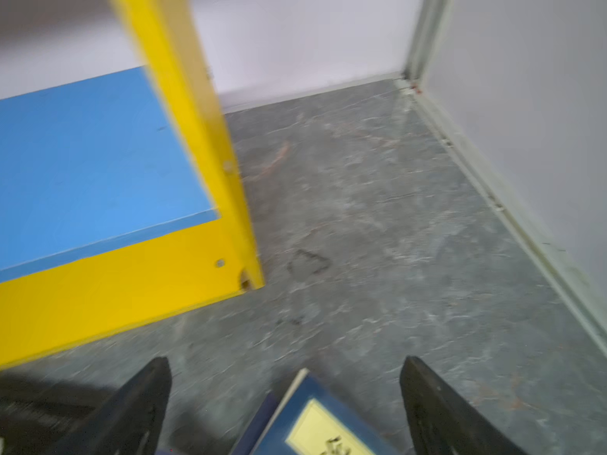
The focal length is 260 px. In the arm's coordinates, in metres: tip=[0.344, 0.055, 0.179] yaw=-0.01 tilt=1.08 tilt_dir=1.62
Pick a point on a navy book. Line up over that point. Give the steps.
Navy book: pixel (315, 429)
Where the gripper would land: (299, 395)
Gap right in the image ≈ 0.010 m
Gap up in the image ≈ -0.019 m
Image right, in the arm's axes = (cos(yaw), sin(yaw)) = (cos(-0.01), sin(-0.01)) = (1.000, -0.010)
Image up, in the arm's axes = (-sin(yaw), cos(yaw)) = (0.010, 1.000)
Move = gap right * image right + gap up * image up = 0.010 * (1.000, -0.010) + (-0.019) * (0.010, 1.000) = (0.010, -0.019) m
Goal = tip + move = (0.344, 0.055) + (0.010, -0.019) = (0.354, 0.036) m
Length of the move = sqrt(0.010^2 + (-0.019)^2) = 0.021 m
Lined up before the move (within 0.02 m)? 0.021 >= 0.02, so no
